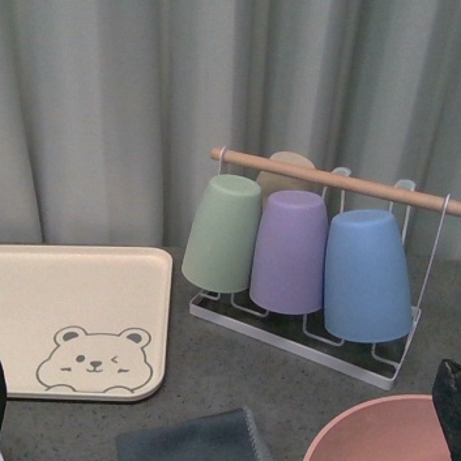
How much lateral travel brings the tool tip in line with the purple cup seen at (289, 256), in millimeters?
105 millimetres right

How should I move, left or right, to get my gripper in line with the blue cup seen at (367, 307)?
Right

Still short of the purple cup seen at (289, 256) after the jaws advance 200 millimetres straight ahead? Answer yes or no.
Yes

How far forward along the approach axis does the blue cup seen at (367, 307) sit relative to the gripper's fingertips, in millimeters?
~296 millimetres

